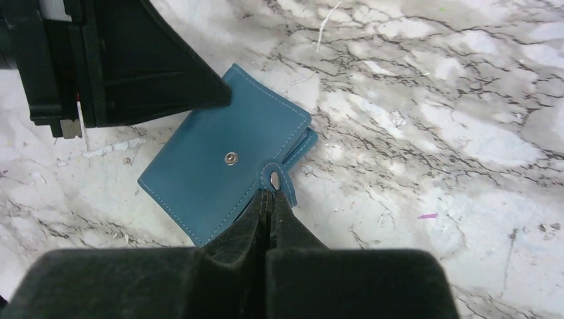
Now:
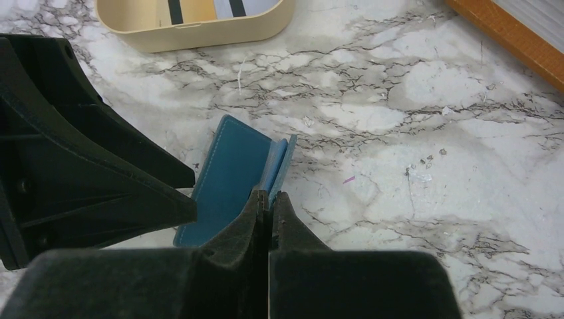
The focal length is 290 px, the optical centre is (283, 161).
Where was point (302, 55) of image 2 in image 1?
[421, 23]
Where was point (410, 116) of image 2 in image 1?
[547, 159]
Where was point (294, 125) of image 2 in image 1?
[378, 117]
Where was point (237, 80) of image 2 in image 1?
[319, 31]
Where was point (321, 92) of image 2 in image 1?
[430, 84]
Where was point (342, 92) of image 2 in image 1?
[460, 93]
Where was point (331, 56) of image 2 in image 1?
[462, 37]
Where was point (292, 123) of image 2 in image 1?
[376, 115]
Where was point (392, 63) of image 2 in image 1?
[550, 74]
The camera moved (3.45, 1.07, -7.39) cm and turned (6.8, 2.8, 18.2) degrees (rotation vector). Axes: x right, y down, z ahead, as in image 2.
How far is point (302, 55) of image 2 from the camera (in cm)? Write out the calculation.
Match in image 1: (421, 23)
Lens distortion: small
Without the rotation = (421, 23) rotated by (-6.8, -2.8, -18.2) degrees = (357, 34)
Shift in x = 357 − 302 = 55 px
Pixels from centre = 357 − 283 = 74 px
Depth = (focal length × move right − pixels from centre × move ahead) / shift = (290 × 3.45 − 74 × (-7.39)) / 55 = (1000.5 − (-546.86)) / 55 = 1547.36 / 55 = 28.1 cm
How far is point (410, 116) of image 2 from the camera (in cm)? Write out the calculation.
Match in image 1: (547, 159)
Lens distortion: small
Without the rotation = (547, 159) rotated by (-6.8, -2.8, -18.2) degrees = (512, 116)
Shift in x = 512 − 410 = 102 px
Pixels from centre = 512 − 283 = 229 px
Depth = (focal length × move right − pixels from centre × move ahead) / shift = (290 × 3.45 − 229 × (-7.39)) / 102 = (1000.5 − (-1692.31)) / 102 = 2692.81 / 102 = 26.4 cm
